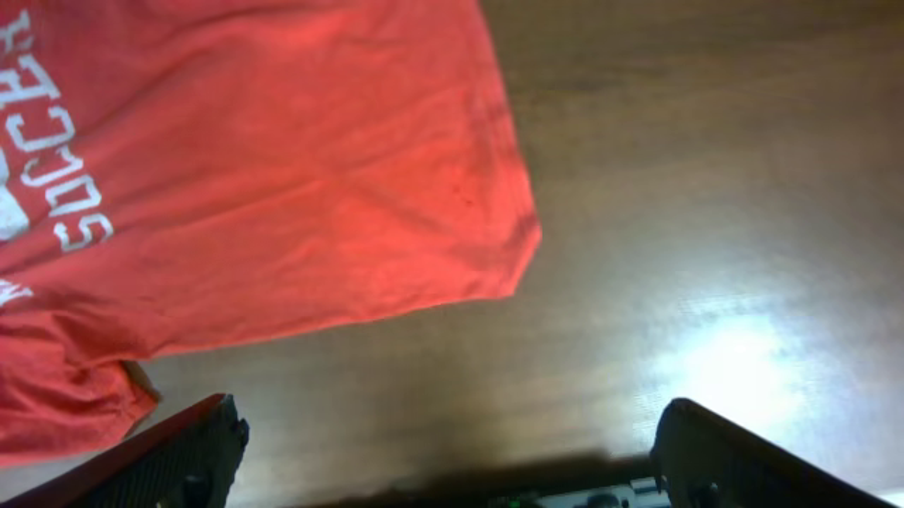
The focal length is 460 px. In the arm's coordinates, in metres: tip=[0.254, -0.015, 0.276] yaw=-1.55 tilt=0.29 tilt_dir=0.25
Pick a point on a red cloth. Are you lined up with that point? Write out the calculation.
Red cloth: at (264, 191)
Going straight down, the gripper lands at: (474, 246)
Gap right in the image ~ -0.175 m
Gap up in the image ~ 0.045 m
Image right, in the arm's axes = (cos(yaw), sin(yaw)) = (cos(-1.55), sin(-1.55)) = (0.021, -1.000)
Image up, in the arm's axes = (-sin(yaw), cos(yaw)) = (1.000, 0.021)
Move = gap right * image right + gap up * image up = -0.175 * (0.021, -1.000) + 0.045 * (1.000, 0.021) = (0.041, 0.176) m
Target = tip + move = (0.254, -0.015) + (0.041, 0.176) = (0.295, 0.161) m
Distance to move = sqrt(0.041**2 + 0.176**2) = 0.181 m
Lined up (within 0.02 m)? 0.181 >= 0.02, so no
